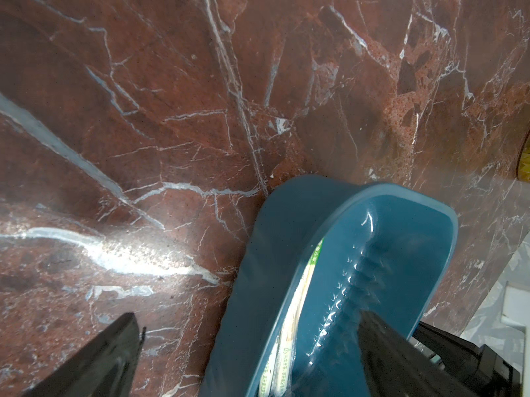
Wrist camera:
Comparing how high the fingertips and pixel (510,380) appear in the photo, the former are higher.
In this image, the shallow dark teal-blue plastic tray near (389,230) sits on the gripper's right.
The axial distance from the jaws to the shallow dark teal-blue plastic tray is 0.107m.
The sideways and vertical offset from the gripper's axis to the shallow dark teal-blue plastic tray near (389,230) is 0.130m to the right and 0.030m down.
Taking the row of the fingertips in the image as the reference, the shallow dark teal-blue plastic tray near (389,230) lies above it.
